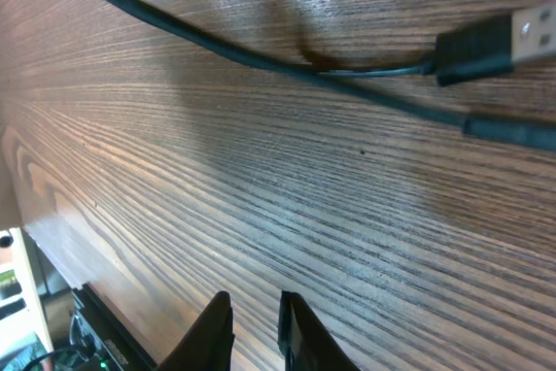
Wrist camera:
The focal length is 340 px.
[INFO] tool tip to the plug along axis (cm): 1.4
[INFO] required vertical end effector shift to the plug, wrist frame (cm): up: 7.2
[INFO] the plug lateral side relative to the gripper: right
